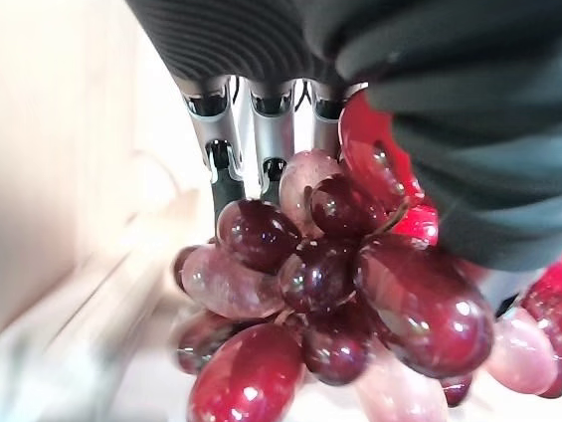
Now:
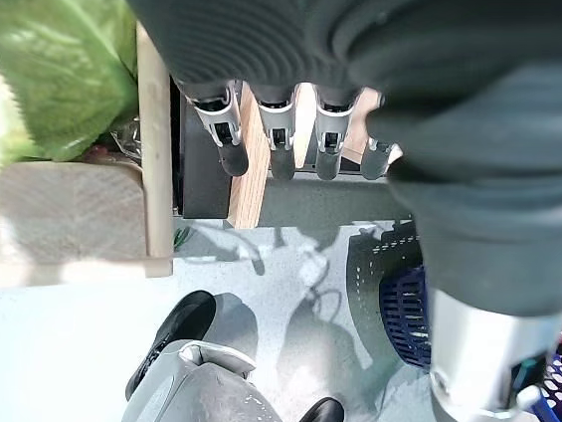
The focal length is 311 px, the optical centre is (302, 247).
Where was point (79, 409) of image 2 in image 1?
out of view
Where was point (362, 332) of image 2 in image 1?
out of view
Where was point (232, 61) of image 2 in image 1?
on the gripper
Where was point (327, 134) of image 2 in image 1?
moved
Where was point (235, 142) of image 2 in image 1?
moved
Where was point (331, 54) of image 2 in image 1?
on the gripper
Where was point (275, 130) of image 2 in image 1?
moved
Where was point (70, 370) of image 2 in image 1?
out of view
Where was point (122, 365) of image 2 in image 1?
out of view
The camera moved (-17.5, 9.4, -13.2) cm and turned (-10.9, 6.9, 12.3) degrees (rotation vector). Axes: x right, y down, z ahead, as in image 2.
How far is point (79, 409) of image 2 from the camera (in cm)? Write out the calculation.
In image 1: out of view, so can't triangulate
Estimated depth: about 51.7 cm
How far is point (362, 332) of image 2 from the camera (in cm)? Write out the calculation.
In image 1: out of view, so can't triangulate
Estimated depth: about 72.3 cm
